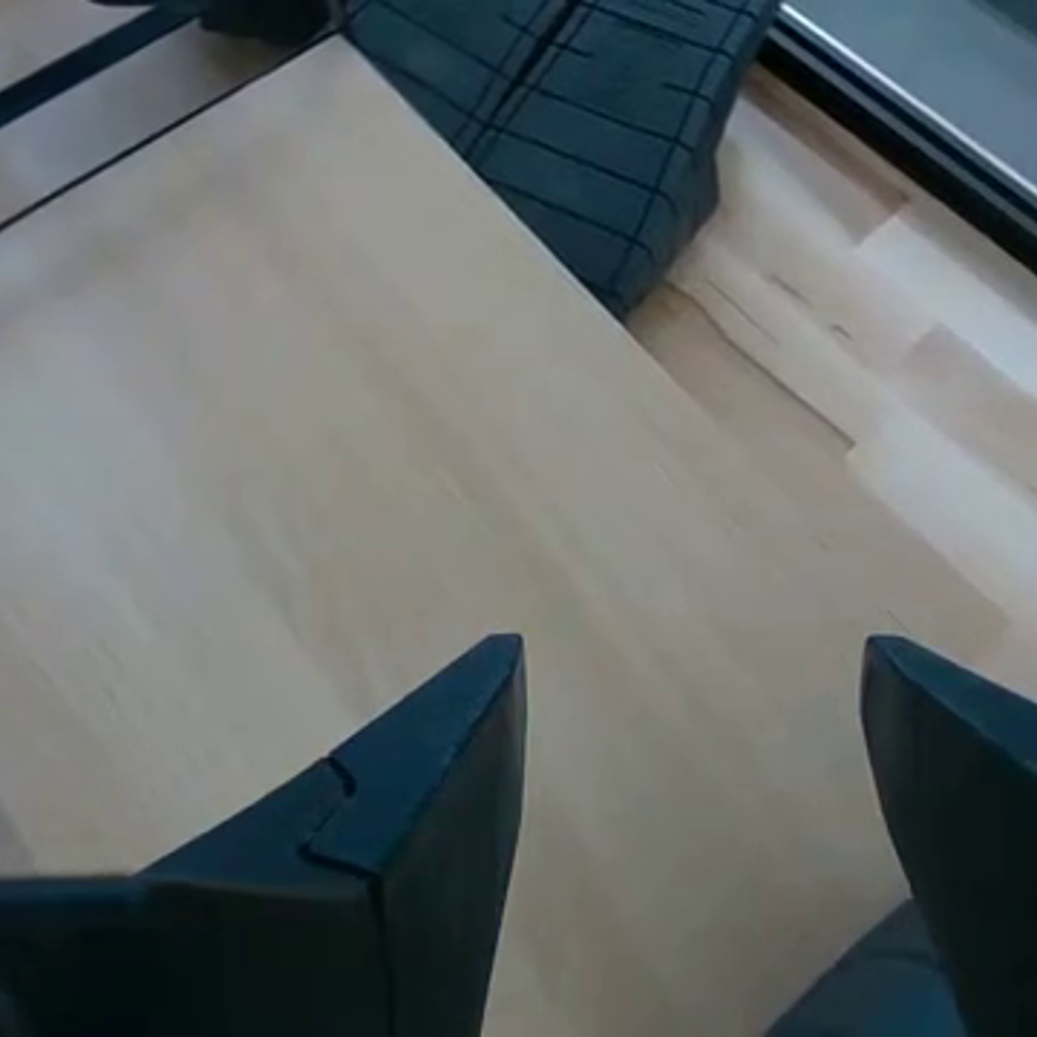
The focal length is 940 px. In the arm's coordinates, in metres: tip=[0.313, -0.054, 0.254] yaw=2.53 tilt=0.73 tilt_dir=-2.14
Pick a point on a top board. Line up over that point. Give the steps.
Top board: at (692, 779)
Spot straight below the gripper: (696, 772)
Offset right in the picture: about -0.002 m
Offset up in the picture: about -0.001 m
Picture right, in the arm's axes = (cos(yaw), sin(yaw)) = (cos(2.53), sin(2.53)) = (-0.819, 0.574)
Picture up, in the arm's axes = (-sin(yaw), cos(yaw)) = (-0.574, -0.819)
Move = offset right * picture right + offset up * picture up = -0.002 * (-0.819, 0.574) + (-0.001) * (-0.574, -0.819) = (0.002, 0.000) m
New position = tip + move = (0.313, -0.054) + (0.002, 0.000) = (0.315, -0.054) m
Distance to move = sqrt(0.002^2 + 0.000^2) = 0.002 m
Lined up already (within 0.02 m)? 0.002 < 0.02, so yes
